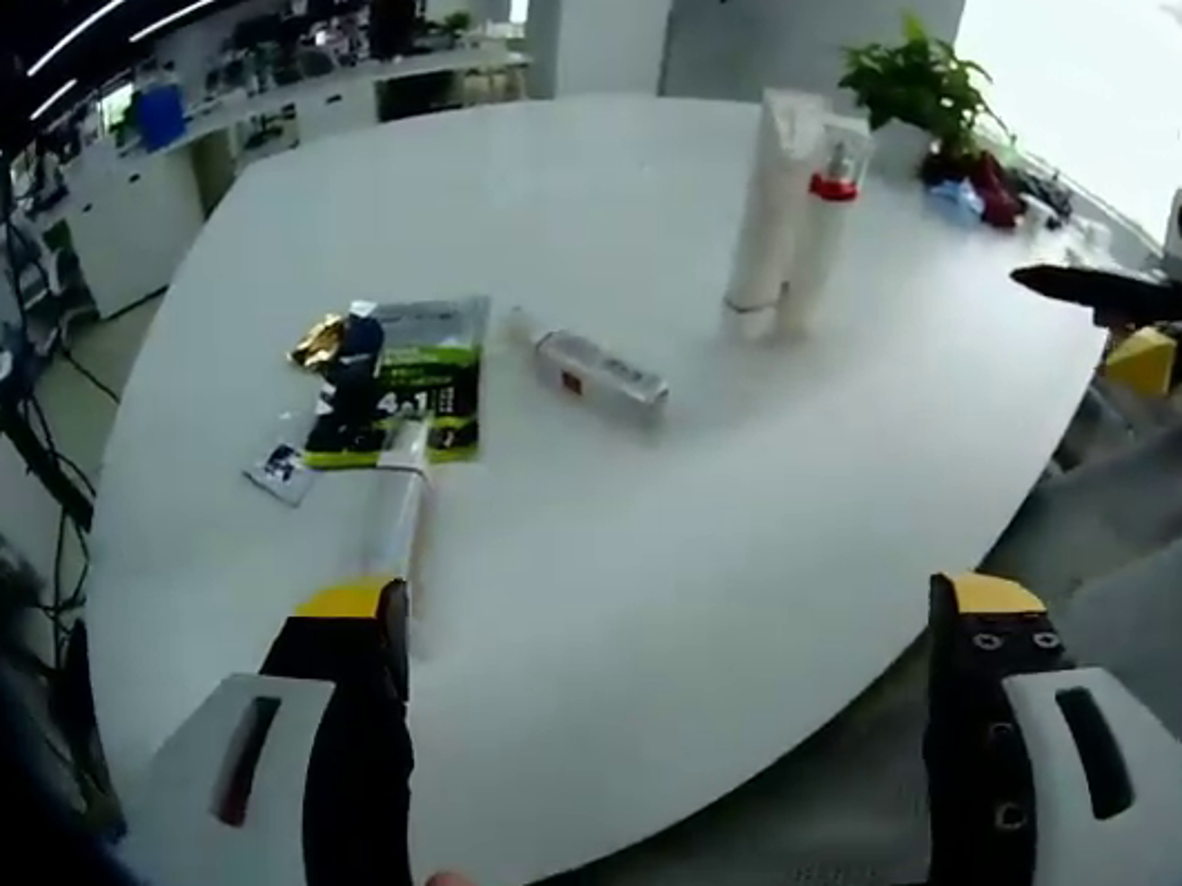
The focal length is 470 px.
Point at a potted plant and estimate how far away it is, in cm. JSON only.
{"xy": [915, 90], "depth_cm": 70.8}
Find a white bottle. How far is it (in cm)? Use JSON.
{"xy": [575, 366], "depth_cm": 27.7}
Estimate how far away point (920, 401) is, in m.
0.33
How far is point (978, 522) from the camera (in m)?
0.25
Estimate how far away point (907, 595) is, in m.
0.21
